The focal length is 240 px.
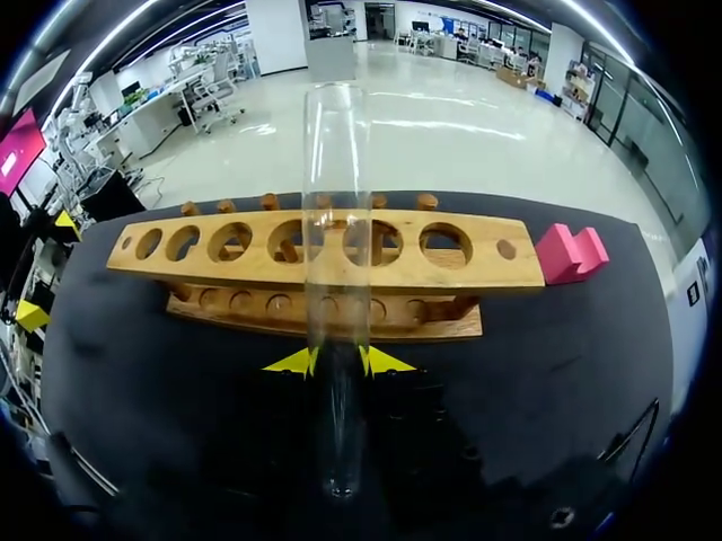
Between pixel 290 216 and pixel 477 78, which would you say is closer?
pixel 290 216

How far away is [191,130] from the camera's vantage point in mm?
2330

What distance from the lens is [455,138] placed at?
1.752 metres

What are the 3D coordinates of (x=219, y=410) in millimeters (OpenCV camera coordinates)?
(-87, 102, 123)

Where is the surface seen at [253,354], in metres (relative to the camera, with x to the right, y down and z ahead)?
(-0.064, 0.063, 0.146)

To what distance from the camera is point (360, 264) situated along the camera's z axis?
8.2 centimetres

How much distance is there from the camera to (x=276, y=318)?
0.149 m

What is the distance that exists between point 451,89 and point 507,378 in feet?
12.516

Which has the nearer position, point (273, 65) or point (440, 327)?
point (440, 327)

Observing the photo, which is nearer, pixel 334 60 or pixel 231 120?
pixel 231 120

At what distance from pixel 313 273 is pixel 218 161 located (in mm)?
2165

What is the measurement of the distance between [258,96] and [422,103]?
2.256 metres

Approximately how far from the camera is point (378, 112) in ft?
6.655

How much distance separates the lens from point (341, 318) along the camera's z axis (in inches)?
3.23

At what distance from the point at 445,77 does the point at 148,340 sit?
4.652 metres

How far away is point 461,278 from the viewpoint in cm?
7.9

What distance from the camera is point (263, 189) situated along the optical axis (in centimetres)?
145.4

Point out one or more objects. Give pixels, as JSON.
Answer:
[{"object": "pink block", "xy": [571, 253]}]
